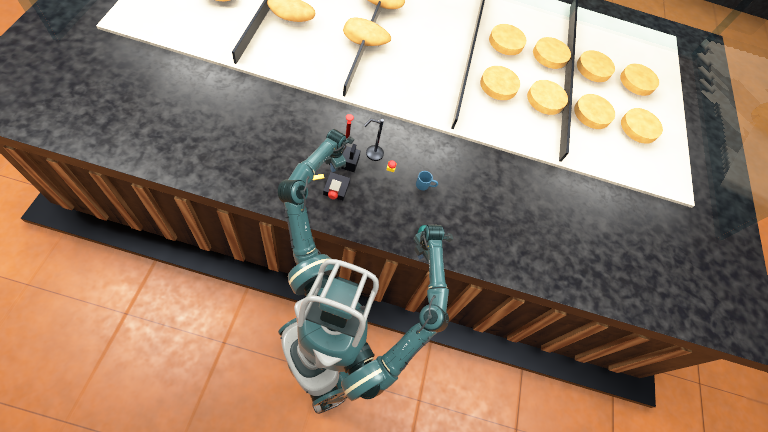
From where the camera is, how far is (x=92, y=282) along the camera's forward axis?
269.9cm

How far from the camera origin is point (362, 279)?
1.371m

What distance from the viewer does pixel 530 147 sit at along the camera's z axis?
2410 millimetres

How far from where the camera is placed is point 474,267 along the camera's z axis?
80.70 inches

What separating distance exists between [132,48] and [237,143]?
82.2 centimetres

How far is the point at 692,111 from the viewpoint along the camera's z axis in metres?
2.767

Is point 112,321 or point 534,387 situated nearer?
point 112,321

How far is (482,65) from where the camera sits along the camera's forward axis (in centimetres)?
265.4

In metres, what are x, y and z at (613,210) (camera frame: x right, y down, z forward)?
(1.183, -0.028, 2.319)

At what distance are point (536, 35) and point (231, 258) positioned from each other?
7.854 feet

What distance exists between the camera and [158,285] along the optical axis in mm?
2748

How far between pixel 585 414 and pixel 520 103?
192.5 cm

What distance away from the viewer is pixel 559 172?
2.385 meters

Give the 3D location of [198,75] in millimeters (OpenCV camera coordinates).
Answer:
(-961, -728, 2333)

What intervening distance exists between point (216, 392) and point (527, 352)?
1.876m

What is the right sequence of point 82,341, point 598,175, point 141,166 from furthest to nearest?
point 82,341 → point 598,175 → point 141,166

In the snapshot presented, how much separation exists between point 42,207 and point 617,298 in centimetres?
333.0

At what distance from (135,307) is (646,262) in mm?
2814

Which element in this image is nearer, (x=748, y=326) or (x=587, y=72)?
(x=748, y=326)

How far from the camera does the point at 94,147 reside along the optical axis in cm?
205.1

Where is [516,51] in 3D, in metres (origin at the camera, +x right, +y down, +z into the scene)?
(0.791, -0.982, 2.685)

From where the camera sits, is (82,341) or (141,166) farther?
(82,341)

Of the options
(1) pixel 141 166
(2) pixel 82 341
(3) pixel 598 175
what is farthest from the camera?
(2) pixel 82 341
